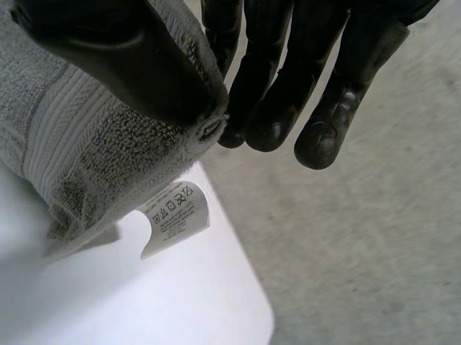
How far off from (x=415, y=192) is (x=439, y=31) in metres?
0.32

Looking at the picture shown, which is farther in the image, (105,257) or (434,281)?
(434,281)

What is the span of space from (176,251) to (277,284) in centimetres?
31.1

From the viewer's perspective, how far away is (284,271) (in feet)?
2.30

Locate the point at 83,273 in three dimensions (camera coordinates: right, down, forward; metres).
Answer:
(-0.203, 0.144, 0.394)

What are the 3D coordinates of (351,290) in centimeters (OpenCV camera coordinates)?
(28.4, 27.9, 64.9)

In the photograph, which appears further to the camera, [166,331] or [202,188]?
[202,188]

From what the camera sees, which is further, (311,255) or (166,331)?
(311,255)

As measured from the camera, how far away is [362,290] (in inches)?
25.19

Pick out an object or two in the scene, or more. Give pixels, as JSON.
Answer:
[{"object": "towel", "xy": [80, 151]}, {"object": "white care label", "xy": [174, 216]}]

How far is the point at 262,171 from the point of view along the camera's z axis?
70.0 cm

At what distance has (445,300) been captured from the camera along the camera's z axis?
583mm

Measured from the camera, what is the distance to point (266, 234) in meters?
0.71

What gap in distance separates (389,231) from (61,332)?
0.62 metres

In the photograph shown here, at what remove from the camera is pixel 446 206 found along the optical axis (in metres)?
0.57

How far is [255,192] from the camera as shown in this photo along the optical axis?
711mm

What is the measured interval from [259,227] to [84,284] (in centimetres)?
42.8

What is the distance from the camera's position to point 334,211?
64.7 cm
